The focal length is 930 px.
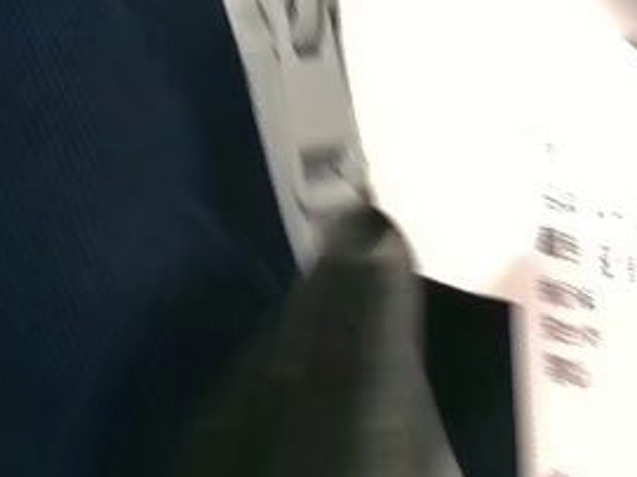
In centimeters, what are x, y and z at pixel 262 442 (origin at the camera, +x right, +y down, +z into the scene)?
(-0.4, 1.4, 6.7)

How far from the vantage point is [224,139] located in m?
0.108

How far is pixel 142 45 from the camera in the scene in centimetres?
11.0

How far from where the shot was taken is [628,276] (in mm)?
111

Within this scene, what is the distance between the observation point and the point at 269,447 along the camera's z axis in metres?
0.067

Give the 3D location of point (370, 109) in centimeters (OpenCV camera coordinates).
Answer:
(0.6, -1.4, 10.0)

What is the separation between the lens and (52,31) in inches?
4.10

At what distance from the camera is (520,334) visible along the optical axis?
0.101 meters

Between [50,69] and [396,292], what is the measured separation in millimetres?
48

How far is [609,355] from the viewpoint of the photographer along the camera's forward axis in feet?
0.343

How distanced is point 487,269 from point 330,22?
0.032 m

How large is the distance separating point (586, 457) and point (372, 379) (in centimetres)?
4.0

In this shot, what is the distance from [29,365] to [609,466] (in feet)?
0.198

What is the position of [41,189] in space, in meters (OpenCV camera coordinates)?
(-0.028, -0.005, 0.100)

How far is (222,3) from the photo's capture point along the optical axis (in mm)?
112

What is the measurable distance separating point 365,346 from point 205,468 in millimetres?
15

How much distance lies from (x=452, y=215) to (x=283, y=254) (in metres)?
0.019

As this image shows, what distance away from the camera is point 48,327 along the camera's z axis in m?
0.097
